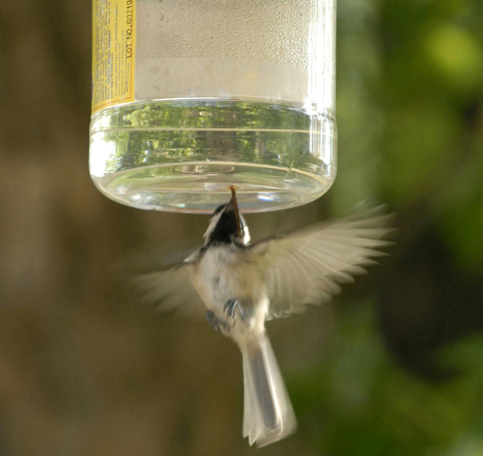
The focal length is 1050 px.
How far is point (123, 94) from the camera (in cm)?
49.5
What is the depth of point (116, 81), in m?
0.499
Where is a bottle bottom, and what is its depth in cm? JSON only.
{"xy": [211, 155], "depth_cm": 48.4}
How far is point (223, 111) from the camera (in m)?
0.488
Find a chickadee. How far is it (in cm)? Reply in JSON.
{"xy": [267, 294], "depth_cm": 55.5}
